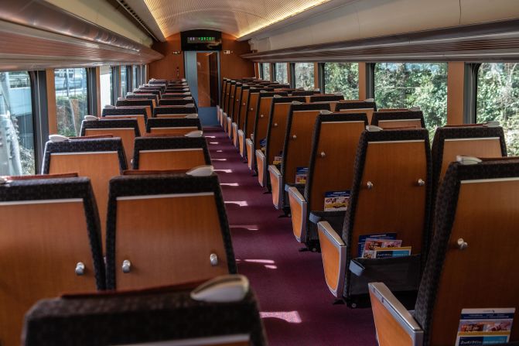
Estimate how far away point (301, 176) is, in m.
6.316
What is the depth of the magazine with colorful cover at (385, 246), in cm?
394.1
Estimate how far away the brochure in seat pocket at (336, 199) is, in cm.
514.5
